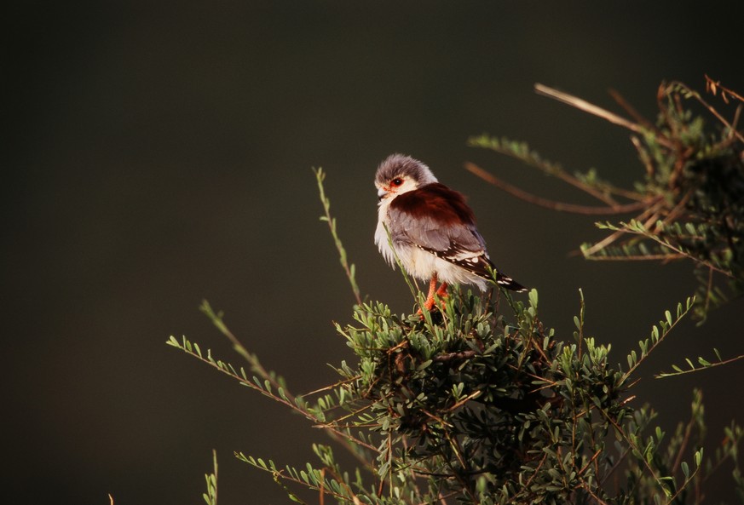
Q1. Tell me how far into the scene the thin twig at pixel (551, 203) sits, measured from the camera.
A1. 107.7 centimetres

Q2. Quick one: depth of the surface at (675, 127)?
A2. 102.1 centimetres

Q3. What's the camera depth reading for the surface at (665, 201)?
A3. 103.5 centimetres

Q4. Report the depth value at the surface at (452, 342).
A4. 124.1 centimetres

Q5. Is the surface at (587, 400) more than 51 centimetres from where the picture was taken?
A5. yep

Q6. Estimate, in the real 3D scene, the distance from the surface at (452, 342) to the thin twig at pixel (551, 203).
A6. 22.9 centimetres

